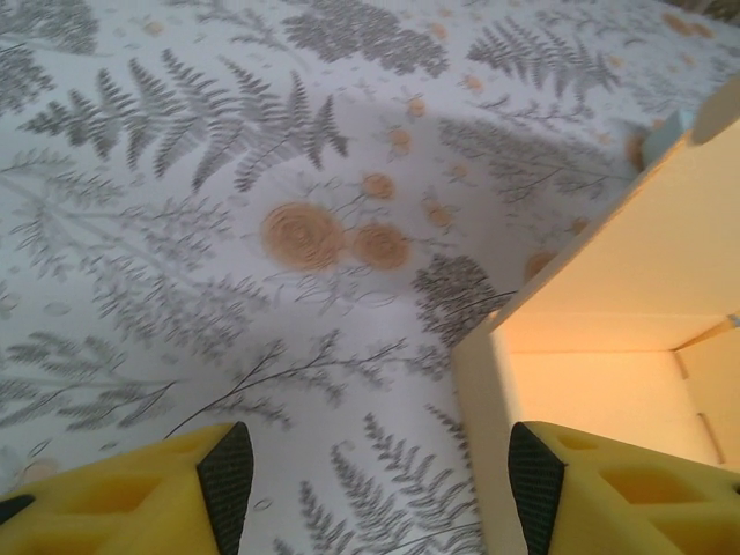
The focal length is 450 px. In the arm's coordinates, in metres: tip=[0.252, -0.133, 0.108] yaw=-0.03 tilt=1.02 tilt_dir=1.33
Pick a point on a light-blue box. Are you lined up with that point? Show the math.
Light-blue box: pixel (656, 143)
Spot straight below the gripper: (302, 488)
Error right in the picture ≈ 0.245 m
Error up in the picture ≈ 0.237 m
Picture right, in the arm's axes = (cos(yaw), sin(yaw)) = (cos(-0.03), sin(-0.03)) = (1.000, -0.030)
Picture up, in the arm's axes = (-sin(yaw), cos(yaw)) = (0.030, 1.000)
Move = error right × picture right + error up × picture up = 0.245 × (1.000, -0.030) + 0.237 × (0.030, 1.000) = (0.252, 0.230) m
Goal = tip + move = (0.252, -0.133) + (0.252, 0.230) = (0.504, 0.097) m
Distance to move = √(0.252² + 0.230²) = 0.341 m
Lined up (within 0.02 m)? 0.341 ≥ 0.02, so no
